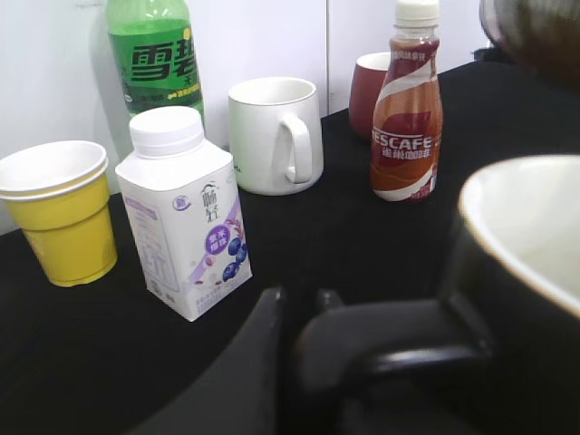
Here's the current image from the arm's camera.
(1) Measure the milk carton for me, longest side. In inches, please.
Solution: 5.0
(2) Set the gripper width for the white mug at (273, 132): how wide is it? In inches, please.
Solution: 3.4
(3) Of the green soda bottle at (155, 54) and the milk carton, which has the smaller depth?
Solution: milk carton
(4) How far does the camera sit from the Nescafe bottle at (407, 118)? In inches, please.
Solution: 14.0
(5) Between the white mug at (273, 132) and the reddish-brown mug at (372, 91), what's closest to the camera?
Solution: white mug
